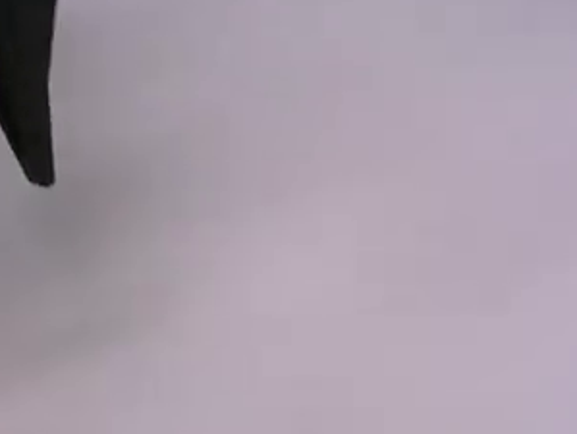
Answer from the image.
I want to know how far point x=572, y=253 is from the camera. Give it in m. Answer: 0.276
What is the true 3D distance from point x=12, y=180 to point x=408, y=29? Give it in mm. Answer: 187
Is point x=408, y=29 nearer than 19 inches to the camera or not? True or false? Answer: True
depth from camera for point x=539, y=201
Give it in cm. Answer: 29.1
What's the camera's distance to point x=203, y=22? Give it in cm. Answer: 35.3
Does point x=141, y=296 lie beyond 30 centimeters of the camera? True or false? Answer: False
